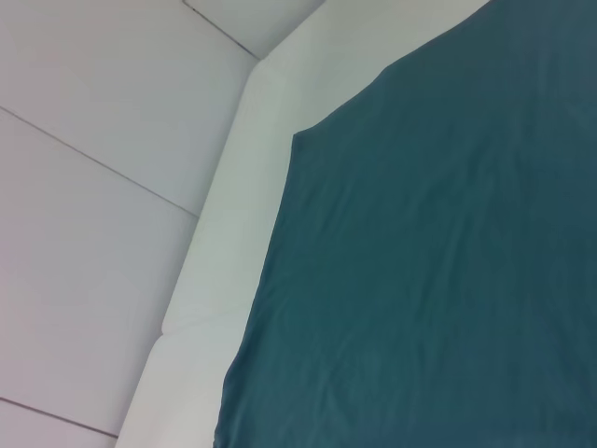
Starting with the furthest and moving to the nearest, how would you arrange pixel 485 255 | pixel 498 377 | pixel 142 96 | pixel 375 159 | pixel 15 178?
pixel 142 96
pixel 15 178
pixel 375 159
pixel 485 255
pixel 498 377

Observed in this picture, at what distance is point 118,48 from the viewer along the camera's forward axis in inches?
39.72

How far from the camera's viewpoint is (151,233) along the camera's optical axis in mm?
968

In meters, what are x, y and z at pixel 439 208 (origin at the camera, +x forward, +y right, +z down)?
(0.493, 0.118, -0.016)

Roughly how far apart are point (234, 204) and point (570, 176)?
0.589 m

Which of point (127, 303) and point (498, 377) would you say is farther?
point (127, 303)

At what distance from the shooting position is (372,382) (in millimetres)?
453

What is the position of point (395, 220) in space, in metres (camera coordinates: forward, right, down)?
(0.535, 0.087, -0.005)

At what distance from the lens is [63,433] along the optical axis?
805 millimetres

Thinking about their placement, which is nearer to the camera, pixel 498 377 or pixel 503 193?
pixel 498 377

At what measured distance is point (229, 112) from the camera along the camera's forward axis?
113.6 cm

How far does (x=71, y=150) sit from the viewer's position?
36.20 inches

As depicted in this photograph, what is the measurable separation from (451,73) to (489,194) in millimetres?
186

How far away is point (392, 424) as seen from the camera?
0.416 m

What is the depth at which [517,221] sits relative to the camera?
16.36 inches

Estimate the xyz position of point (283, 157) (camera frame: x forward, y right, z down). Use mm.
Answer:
(839, -31, -103)

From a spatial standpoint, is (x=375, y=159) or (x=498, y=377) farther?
(x=375, y=159)

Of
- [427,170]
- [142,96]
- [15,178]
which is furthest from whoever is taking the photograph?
[142,96]

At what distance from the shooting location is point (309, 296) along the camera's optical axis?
0.592m

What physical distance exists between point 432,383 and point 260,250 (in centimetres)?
37.9

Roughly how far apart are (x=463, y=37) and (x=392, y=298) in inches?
11.71

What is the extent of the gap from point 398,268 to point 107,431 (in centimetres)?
56.8

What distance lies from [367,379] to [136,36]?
2.698 ft
